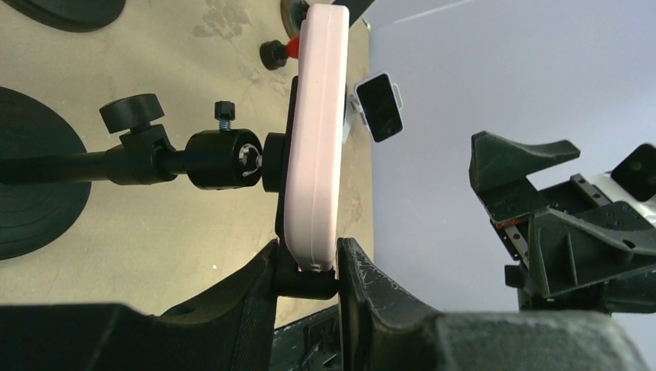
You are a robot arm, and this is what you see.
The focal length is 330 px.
Prompt: how far apart the surface at <585, 59> and the surface at <295, 202>
Response: approx 0.913 meters

Prompt: Range to the surface at <50, 114>?
Response: It's about 0.241 meters away.

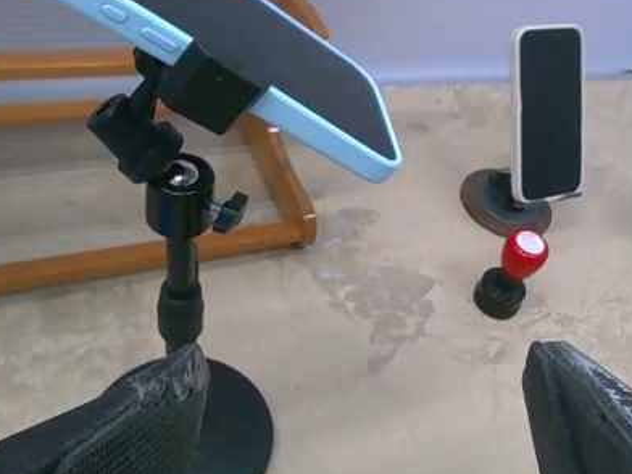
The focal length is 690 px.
Prompt: how far apart the surface at <469, 215> and the surface at <436, 103>
Response: approx 0.175 meters

Prompt: Range to the surface at <566, 10>?
Response: It's about 0.820 meters away.

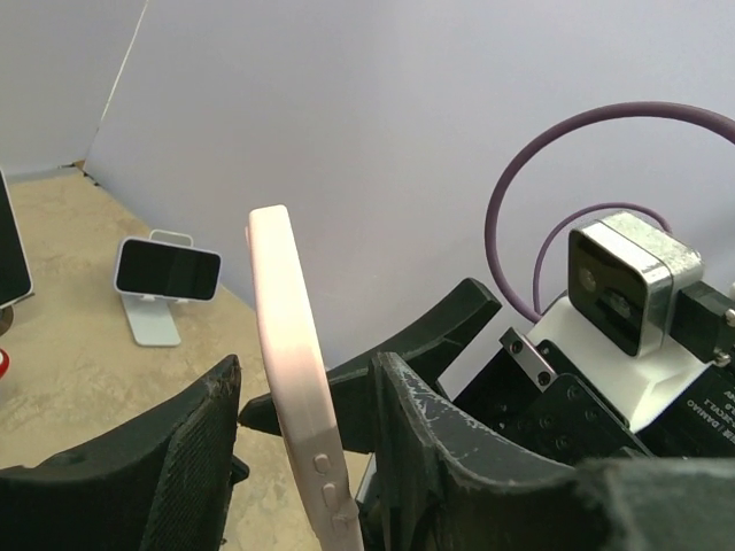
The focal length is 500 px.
Prompt: how far apart the surface at <478, 153> and the surface at <37, 71>
Response: approx 0.659 meters

Prompt: Range to the surface at <110, 203>?
Response: It's about 0.850 meters away.

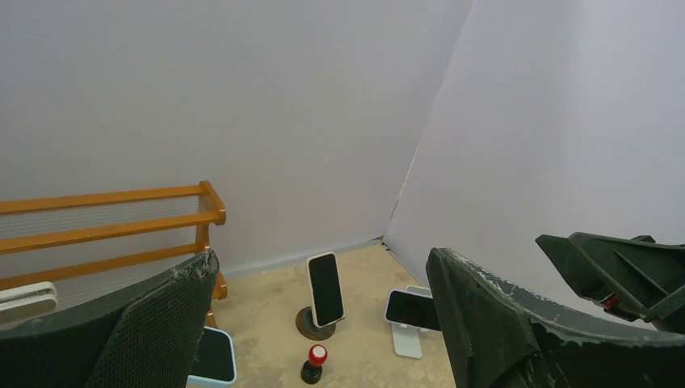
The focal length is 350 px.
Prompt: how far apart the surface at <488, 196> and the surface at <657, 284>
Response: approx 0.612 meters

Prompt: Range to the surface at <657, 284>?
Response: It's about 0.286 meters away.

